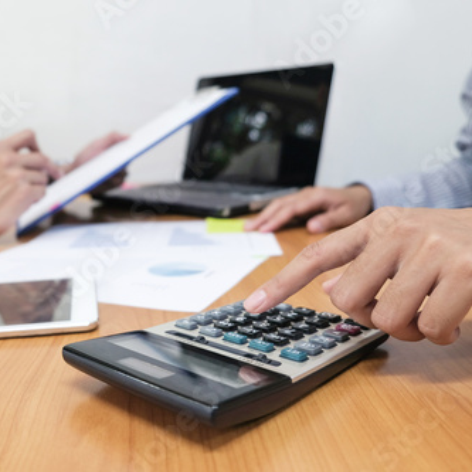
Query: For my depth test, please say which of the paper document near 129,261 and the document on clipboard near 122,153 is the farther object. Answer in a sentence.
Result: The document on clipboard is the farther one.
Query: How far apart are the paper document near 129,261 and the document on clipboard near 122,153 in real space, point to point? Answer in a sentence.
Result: The distance is about 6.6 inches.
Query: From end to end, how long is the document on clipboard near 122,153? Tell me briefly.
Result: 10.2 inches end to end.
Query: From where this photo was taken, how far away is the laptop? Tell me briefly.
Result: About 35.8 inches from the camera.
